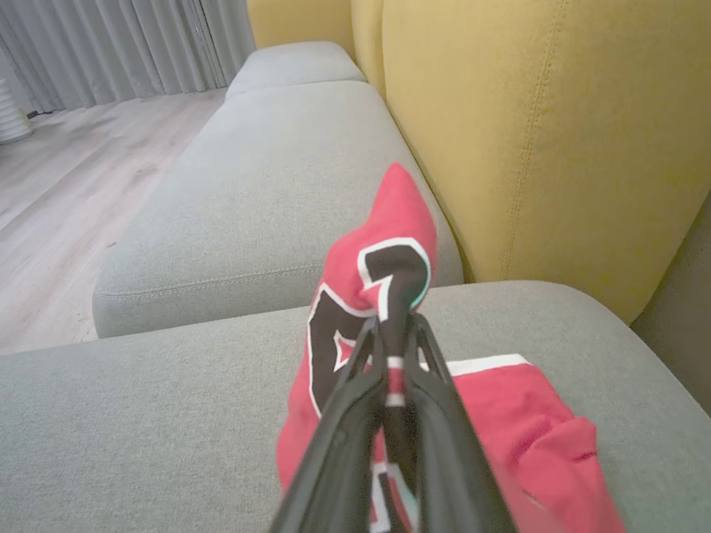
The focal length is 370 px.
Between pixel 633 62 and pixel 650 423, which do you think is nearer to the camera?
pixel 650 423

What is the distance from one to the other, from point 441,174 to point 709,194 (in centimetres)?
39.8

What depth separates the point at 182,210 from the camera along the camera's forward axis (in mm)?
636

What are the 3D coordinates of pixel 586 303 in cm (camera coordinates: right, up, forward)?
(25.6, -4.0, 37.8)

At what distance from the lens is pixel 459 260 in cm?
55.8

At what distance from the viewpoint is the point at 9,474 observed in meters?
0.269

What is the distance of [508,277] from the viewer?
0.510 meters

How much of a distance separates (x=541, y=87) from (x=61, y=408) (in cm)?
54.6

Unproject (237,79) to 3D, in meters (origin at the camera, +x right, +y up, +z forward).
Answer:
(-0.503, 0.801, 1.676)

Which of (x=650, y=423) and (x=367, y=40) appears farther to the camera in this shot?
(x=367, y=40)

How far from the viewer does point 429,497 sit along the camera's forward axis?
5.4cm

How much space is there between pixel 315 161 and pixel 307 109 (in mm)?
371

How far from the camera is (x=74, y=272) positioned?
122.2 centimetres

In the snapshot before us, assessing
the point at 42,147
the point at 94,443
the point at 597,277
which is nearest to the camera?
the point at 94,443

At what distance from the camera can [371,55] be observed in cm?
145.1

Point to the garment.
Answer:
(392, 221)

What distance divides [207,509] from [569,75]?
0.485 meters

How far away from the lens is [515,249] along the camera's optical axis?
48.5 centimetres
